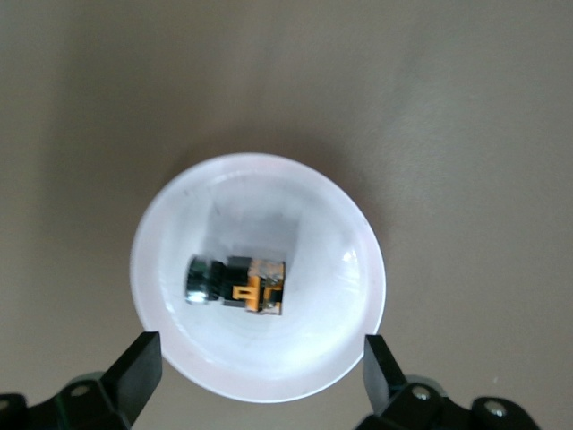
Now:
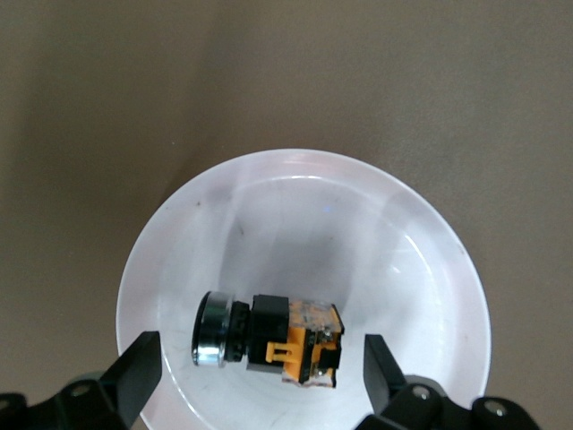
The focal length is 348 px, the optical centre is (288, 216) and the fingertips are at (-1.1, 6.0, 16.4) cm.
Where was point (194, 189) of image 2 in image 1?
[182, 183]
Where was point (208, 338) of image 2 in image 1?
[195, 285]
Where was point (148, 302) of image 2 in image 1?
[153, 264]
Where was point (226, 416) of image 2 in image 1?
[214, 342]
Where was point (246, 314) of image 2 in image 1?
[220, 269]
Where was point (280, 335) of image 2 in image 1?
[242, 281]
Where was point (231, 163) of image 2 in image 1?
[207, 164]
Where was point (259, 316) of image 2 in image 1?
[229, 269]
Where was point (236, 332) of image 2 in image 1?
[214, 281]
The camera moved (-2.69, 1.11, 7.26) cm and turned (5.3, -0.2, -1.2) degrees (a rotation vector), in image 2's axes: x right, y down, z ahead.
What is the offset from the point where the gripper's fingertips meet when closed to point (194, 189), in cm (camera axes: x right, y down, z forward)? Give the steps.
In image 1: (182, 183)
Lens distortion: small
With the camera's turn undone = (182, 183) rotated by (-5.3, 0.2, 1.2) degrees = (184, 213)
Parallax in y = 213 − 189 = 24 px
Pixels from centre = 213 − 216 = -3 px
Depth = (focal length × move down − pixels from centre × move ahead) ÷ parallax = (348 × 1.11 − (-3) × 7.26) ÷ 24 = (386.28 − (-21.78)) ÷ 24 = 408.06 ÷ 24 = 17.0 cm
Right of the camera = (x − centre x) × depth ÷ focal length = (194 − 288) × 17.0 ÷ 348 = -4.6 cm
Down from the camera = (y − centre y) × depth ÷ focal length = (189 − 216) × 17.0 ÷ 348 = -1.3 cm
From the fingertips = (right, down, depth) − fingertips = (-4.6, -1.3, 17.0) − (-1.1, 6.0, 16.4) = (-3.5, -7.3, 0.6) cm
If I closed now, would that point be between the fingertips? no
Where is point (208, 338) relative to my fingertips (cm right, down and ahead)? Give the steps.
In image 1: (195, 285)
Lens distortion: small
With the camera's turn undone = (195, 285) rotated by (-5.3, 0.2, 1.2) degrees = (192, 317)
Parallax in y = 317 − 338 = -21 px
Pixels from centre = 317 − 216 = 101 px
Depth = (focal length × move down − pixels from centre × move ahead) ÷ parallax = (348 × 1.11 − 101 × 7.26) ÷ (-21) = (386.28 − 733.26) ÷ (-21) = -346.98 ÷ (-21) = 16.5 cm
Right of the camera = (x − centre x) × depth ÷ focal length = (208 − 288) × 16.5 ÷ 348 = -3.8 cm
Down from the camera = (y − centre y) × depth ÷ focal length = (338 − 216) × 16.5 ÷ 348 = 5.8 cm
From the fingertips = (right, down, depth) − fingertips = (-3.8, 5.8, 16.5) − (-1.1, 6.0, 16.4) = (-2.7, -0.2, 0.1) cm
If I closed now, would that point be between the fingertips? maybe
